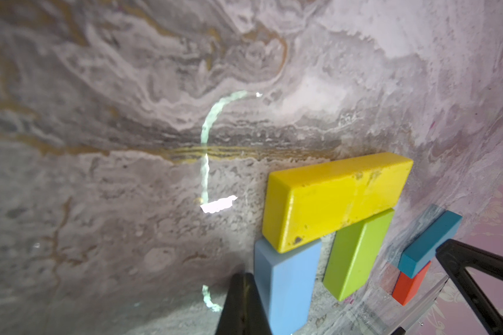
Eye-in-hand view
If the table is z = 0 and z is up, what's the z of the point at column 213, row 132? approximately 0.0 centimetres
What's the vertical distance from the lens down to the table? approximately 5.9 centimetres
